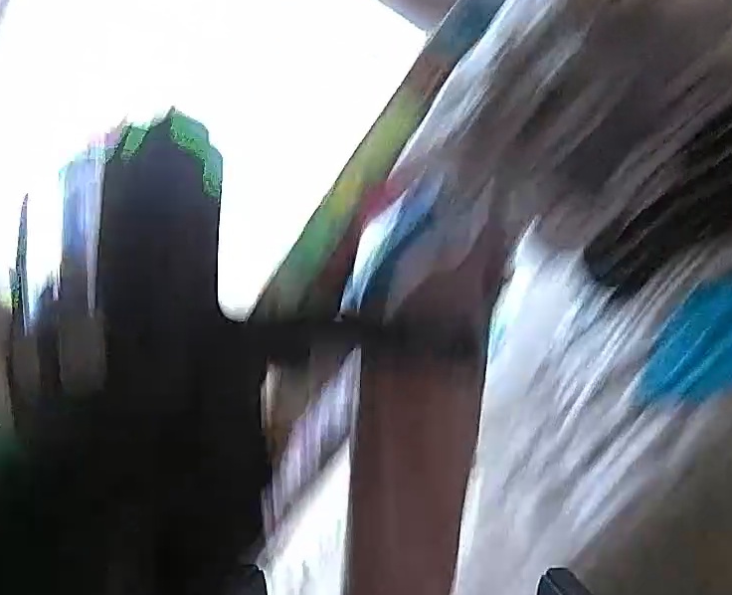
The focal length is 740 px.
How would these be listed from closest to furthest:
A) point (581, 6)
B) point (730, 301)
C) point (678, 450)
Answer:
1. point (678, 450)
2. point (730, 301)
3. point (581, 6)

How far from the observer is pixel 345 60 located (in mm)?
1928

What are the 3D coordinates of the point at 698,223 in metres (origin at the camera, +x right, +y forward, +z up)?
(0.164, 0.341, 0.041)

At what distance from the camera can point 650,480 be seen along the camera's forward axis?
231 mm

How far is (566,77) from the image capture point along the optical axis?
1.158 ft

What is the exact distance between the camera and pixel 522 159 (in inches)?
15.93

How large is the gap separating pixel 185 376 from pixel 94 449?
0.102 feet

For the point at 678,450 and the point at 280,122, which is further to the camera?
the point at 280,122

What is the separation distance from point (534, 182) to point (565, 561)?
0.23 meters

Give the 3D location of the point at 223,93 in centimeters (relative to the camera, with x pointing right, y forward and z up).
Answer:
(-39.9, 200.2, 58.0)

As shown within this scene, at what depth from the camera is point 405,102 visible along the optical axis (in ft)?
5.77

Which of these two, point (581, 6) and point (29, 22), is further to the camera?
point (29, 22)

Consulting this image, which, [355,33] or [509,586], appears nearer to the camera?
[509,586]

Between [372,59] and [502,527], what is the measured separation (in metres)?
1.74

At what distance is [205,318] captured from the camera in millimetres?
193

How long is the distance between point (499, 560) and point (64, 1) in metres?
2.23

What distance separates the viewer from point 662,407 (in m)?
0.26

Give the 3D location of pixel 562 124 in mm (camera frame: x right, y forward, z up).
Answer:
(103, 379, 94)

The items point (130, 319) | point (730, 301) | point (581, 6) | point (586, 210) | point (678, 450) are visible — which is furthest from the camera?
point (586, 210)

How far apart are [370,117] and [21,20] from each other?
1216mm

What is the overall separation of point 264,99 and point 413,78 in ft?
1.51

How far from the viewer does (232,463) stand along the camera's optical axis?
0.643ft

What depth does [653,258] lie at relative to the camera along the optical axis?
37.7 cm
